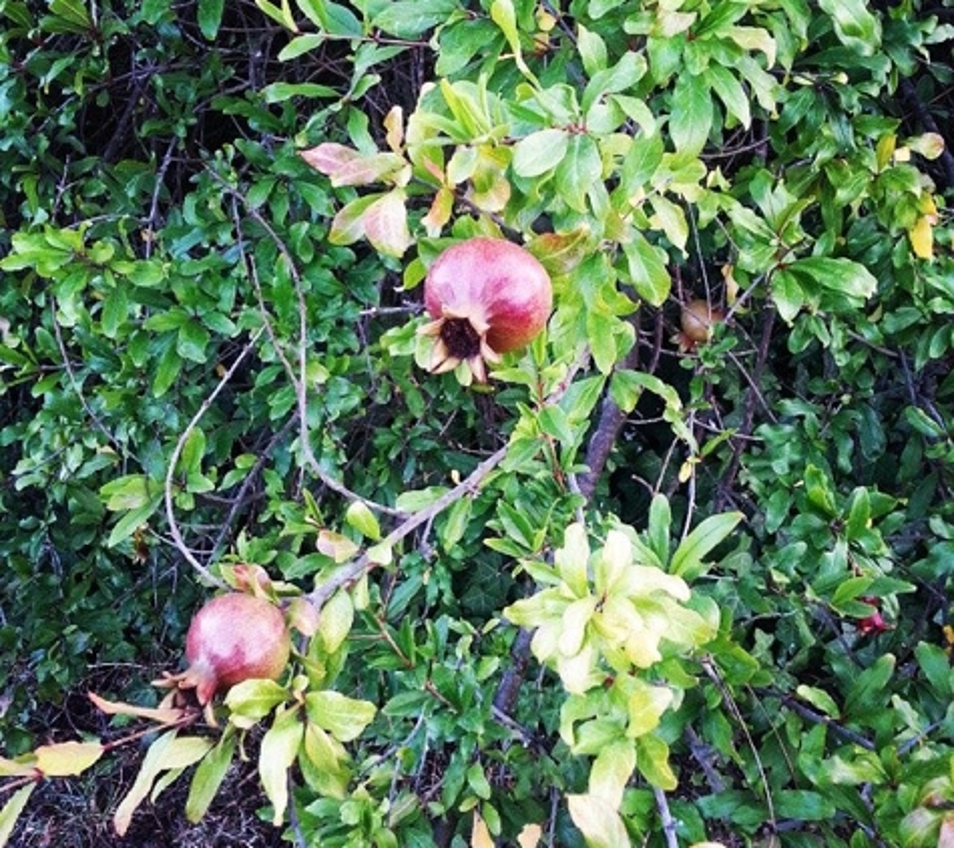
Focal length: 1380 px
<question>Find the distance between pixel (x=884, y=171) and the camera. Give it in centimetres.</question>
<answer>121</answer>
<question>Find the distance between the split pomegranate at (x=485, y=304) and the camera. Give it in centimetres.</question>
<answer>81</answer>
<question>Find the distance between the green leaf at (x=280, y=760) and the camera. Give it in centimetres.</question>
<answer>80</answer>
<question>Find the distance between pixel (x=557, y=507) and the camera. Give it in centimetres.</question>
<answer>110</answer>
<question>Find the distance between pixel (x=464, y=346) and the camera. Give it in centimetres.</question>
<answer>83</answer>
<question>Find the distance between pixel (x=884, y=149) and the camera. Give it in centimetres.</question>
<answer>120</answer>
